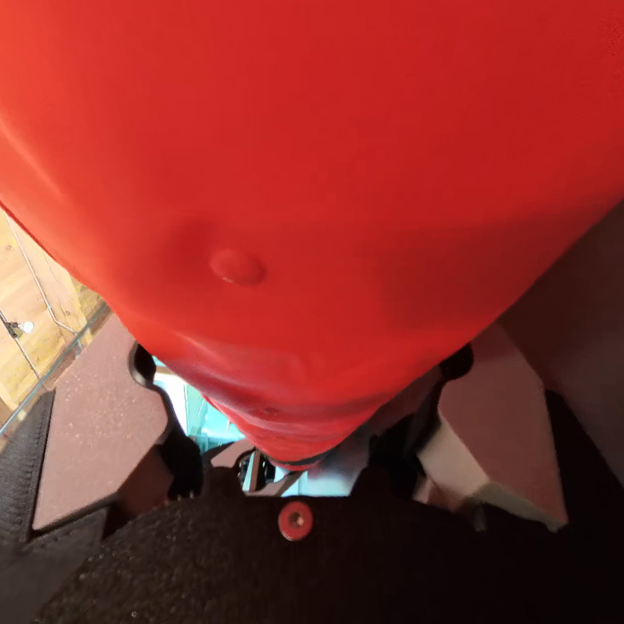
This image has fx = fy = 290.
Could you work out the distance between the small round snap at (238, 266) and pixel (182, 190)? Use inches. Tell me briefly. They're about 0.6 inches apart.
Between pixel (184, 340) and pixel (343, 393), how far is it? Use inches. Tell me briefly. I get 2.0 inches.
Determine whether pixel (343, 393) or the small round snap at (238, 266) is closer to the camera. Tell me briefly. The small round snap at (238, 266) is in front.
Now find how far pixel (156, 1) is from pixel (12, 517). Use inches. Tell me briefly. Roughly 3.2 inches.
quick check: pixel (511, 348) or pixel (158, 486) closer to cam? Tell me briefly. Should be pixel (158, 486).
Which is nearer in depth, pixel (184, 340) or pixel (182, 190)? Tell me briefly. Pixel (182, 190), I think.
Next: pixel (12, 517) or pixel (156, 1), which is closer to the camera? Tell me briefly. Going with pixel (156, 1).
